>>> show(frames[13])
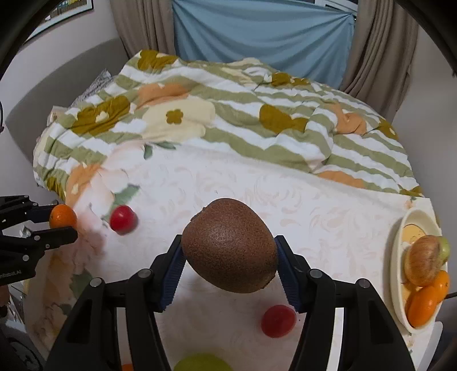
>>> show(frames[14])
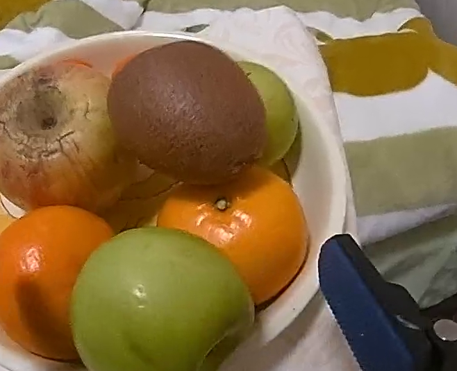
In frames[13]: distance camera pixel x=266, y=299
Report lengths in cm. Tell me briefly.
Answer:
Roughly 14.7 centimeters from the viewpoint.
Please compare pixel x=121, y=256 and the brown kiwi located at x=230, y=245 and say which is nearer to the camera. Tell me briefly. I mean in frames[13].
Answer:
Should be the brown kiwi located at x=230, y=245.
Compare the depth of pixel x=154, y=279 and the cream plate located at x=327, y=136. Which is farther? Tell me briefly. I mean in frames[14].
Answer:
The farther one is the cream plate located at x=327, y=136.
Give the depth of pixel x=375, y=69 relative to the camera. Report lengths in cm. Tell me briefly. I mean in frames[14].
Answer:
Approximately 43.2 centimeters.
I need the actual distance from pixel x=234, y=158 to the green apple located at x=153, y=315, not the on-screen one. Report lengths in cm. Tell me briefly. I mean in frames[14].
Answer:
approx 6.0 centimeters
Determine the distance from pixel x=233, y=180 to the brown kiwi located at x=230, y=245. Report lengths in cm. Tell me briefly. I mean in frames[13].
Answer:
Straight line: 14.0 centimeters.
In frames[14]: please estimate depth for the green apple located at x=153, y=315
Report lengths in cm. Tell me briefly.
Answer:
It's roughly 10.2 centimeters from the lens.
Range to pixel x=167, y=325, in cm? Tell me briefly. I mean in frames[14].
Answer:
Its depth is about 10.2 centimeters.
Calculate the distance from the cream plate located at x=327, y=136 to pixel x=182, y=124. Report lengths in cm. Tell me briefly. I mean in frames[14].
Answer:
I get 8.5 centimeters.
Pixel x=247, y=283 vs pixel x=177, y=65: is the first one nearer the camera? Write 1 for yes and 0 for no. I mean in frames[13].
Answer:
1
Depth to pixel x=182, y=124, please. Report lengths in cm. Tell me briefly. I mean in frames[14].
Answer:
Estimated at 13.9 centimeters.
